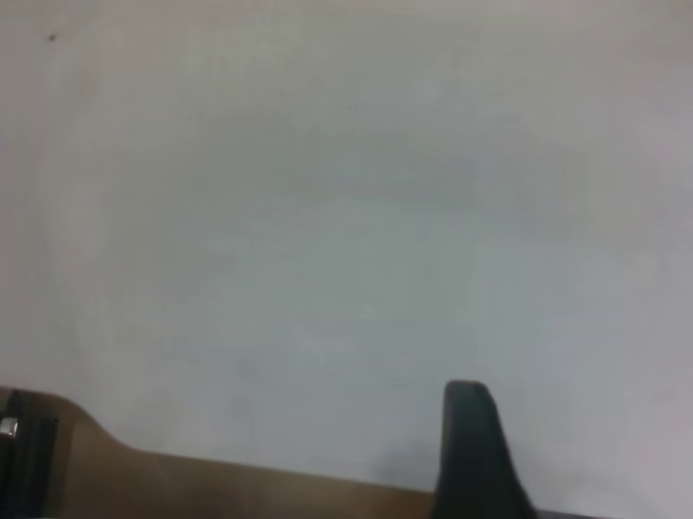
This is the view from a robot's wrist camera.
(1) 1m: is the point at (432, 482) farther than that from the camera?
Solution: no
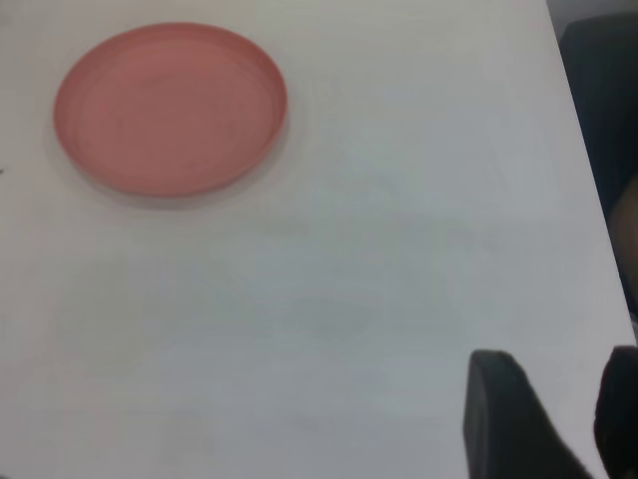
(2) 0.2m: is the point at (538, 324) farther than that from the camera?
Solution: yes
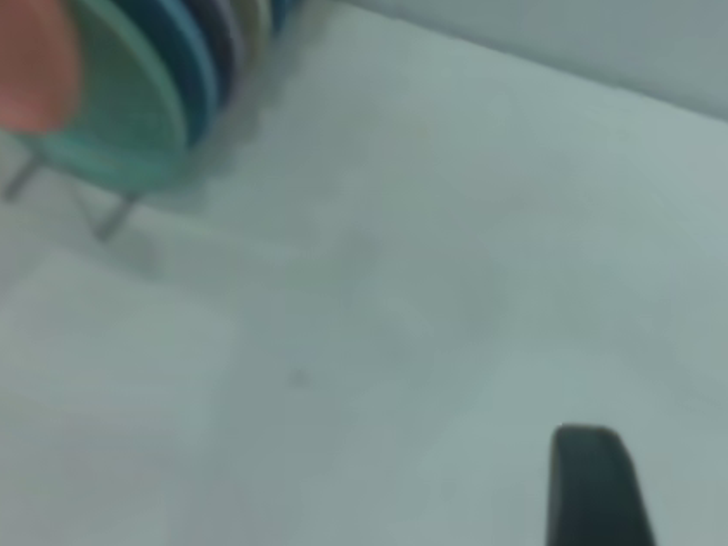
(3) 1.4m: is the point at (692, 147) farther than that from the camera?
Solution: no
